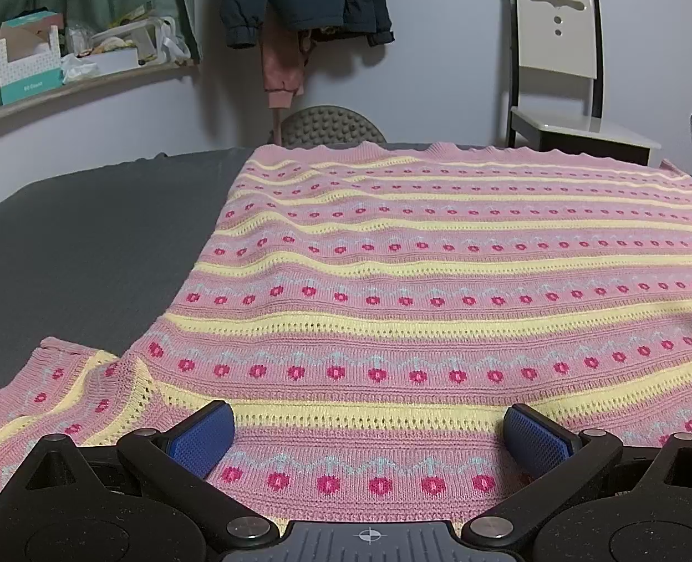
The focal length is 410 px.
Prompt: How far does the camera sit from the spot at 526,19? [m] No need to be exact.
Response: 1.17

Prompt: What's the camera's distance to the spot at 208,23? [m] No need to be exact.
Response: 1.12

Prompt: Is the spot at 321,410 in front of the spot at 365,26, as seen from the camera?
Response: yep

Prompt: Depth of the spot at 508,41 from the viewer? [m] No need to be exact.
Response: 1.30

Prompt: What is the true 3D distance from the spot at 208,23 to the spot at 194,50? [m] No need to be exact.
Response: 0.17

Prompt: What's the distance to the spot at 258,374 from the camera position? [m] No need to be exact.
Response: 0.17

